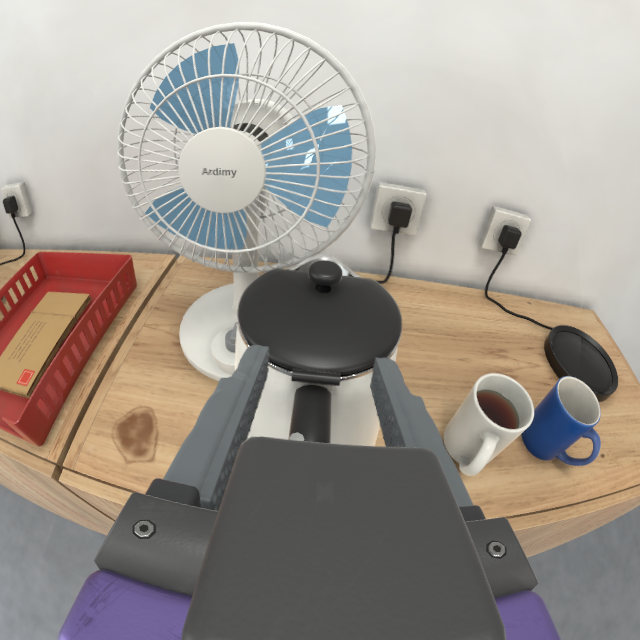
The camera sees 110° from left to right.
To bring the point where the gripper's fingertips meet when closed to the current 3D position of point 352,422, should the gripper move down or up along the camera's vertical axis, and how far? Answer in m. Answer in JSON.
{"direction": "down", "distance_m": 0.050}

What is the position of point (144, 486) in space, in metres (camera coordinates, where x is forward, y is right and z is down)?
(0.297, -0.192, 0.182)

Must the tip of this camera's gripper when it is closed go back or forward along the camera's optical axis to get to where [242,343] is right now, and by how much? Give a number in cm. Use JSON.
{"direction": "forward", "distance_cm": 5.2}

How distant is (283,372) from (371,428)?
0.107 m

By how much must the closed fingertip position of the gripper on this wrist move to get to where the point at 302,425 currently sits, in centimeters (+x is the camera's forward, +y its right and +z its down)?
(0.9, -1.0, 3.4)

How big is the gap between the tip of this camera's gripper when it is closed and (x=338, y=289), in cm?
8.9

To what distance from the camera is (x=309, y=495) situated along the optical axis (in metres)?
0.037

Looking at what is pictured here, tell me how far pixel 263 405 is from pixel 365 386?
0.073 meters

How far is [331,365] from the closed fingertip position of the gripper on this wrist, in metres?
0.028

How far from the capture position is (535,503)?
0.311 m

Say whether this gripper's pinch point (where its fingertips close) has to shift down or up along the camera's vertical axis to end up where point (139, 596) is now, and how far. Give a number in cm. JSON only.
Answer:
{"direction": "down", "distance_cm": 1.8}

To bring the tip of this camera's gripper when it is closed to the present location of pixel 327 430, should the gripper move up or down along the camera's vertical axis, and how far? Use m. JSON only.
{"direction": "down", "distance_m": 0.038}

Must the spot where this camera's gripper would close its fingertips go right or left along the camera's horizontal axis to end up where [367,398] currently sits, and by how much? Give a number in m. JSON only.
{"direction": "right", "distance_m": 0.032}

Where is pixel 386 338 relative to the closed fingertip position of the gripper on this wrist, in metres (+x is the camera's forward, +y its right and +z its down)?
(0.047, 0.043, -0.012)

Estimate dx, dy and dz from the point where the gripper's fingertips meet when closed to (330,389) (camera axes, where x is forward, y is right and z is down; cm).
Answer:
(3.5, 0.6, 1.9)

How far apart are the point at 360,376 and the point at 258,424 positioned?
3.75 inches

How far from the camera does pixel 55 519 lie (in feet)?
2.562

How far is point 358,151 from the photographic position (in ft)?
1.622

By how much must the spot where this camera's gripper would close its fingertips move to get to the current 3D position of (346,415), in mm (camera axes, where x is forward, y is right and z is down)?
(55, 18, 42)

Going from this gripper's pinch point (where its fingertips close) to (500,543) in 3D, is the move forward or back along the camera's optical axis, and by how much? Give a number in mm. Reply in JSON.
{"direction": "back", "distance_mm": 118}
